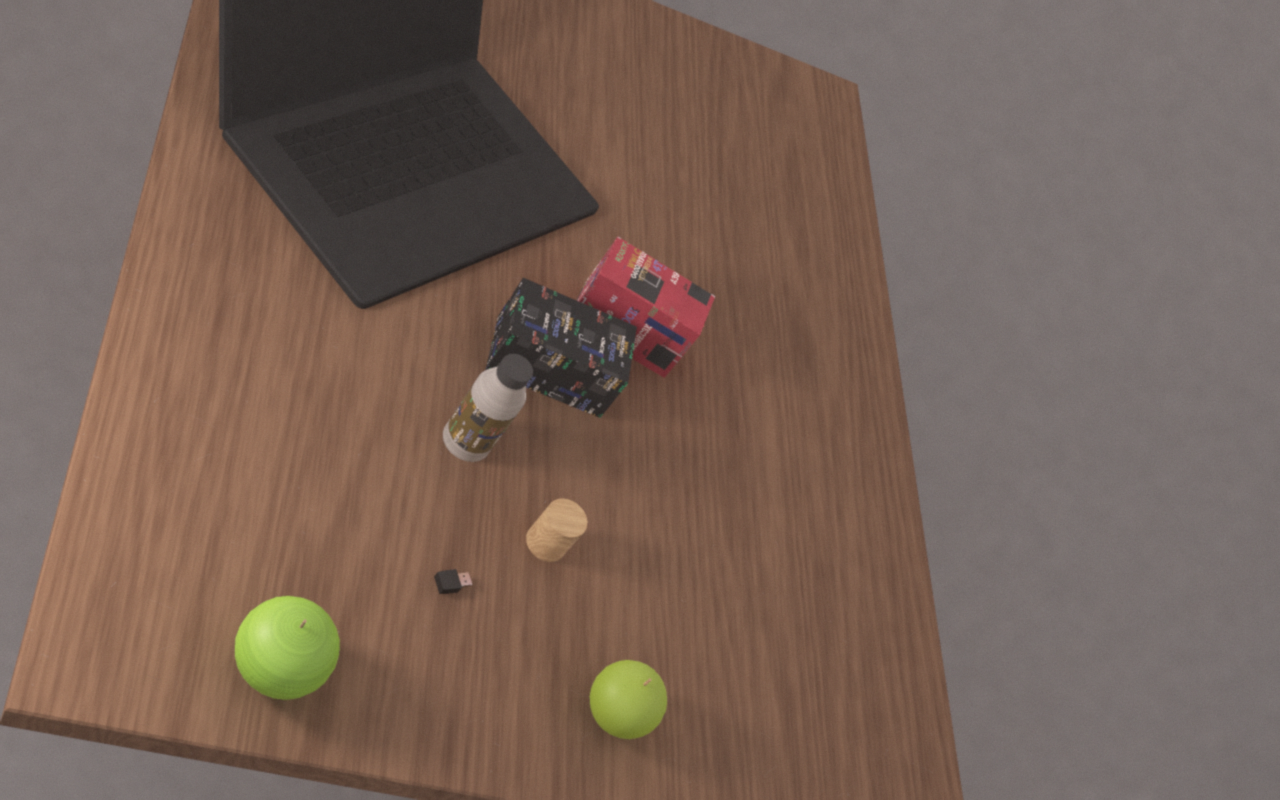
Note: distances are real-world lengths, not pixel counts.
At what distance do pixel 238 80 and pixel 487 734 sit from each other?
680 mm

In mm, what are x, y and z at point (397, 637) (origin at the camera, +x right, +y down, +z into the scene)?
(-205, 200, 1270)

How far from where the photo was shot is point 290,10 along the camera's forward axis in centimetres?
147.4

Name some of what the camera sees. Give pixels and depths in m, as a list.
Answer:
- box (648, 304): 1.524 m
- cylinder (556, 530): 1.350 m

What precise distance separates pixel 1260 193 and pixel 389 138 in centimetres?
295.2

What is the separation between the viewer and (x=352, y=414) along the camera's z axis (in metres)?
1.378

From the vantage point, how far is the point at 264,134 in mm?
1504

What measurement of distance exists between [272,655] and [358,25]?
71.3 cm

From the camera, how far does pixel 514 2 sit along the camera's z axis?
183.2 cm

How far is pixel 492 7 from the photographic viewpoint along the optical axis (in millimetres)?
1806

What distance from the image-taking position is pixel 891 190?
10.183 feet

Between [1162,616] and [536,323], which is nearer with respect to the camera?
[536,323]

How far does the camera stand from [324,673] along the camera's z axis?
1163 mm

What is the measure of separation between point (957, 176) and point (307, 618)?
238.2 cm

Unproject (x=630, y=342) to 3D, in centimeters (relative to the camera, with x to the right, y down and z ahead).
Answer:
(-0.9, -5.7, 150.1)

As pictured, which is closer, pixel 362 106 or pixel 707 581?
pixel 707 581

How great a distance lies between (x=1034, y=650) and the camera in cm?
253.7

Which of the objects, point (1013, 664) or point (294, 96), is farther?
point (1013, 664)
